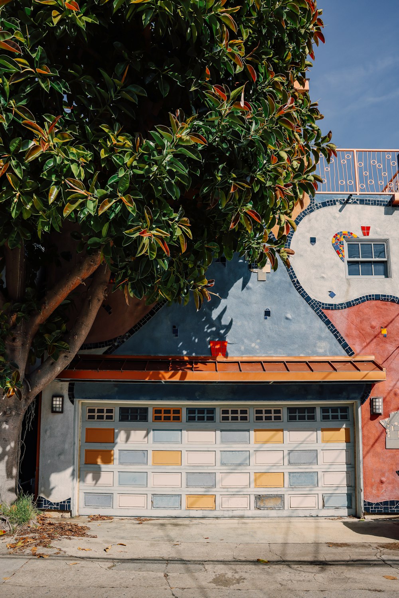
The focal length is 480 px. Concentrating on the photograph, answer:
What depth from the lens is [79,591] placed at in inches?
223

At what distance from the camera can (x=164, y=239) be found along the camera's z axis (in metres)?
5.73

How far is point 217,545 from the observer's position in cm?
762

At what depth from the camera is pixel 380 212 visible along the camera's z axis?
10.6m

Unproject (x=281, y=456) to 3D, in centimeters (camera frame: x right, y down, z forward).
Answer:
(165, 316, 970)

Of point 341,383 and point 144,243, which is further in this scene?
point 341,383

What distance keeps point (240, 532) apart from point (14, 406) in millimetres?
4464

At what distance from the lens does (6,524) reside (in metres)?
7.37

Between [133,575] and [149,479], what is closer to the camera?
[133,575]

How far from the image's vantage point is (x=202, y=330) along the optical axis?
32.8ft

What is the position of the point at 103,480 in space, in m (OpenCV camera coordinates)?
(-1.89, 3.60, 9.55)

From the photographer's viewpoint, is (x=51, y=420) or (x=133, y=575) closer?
(x=133, y=575)

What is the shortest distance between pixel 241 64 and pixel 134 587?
21.2 feet

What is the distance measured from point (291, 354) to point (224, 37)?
20.5 ft

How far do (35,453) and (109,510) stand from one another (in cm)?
187

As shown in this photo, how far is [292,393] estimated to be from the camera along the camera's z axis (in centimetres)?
972

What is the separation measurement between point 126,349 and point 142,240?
488 centimetres

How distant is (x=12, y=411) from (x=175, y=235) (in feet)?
14.1

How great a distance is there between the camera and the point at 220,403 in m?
9.66

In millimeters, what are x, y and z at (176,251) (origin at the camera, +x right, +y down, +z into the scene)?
(-332, -669, 6848)

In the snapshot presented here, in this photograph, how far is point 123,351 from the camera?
9867 millimetres
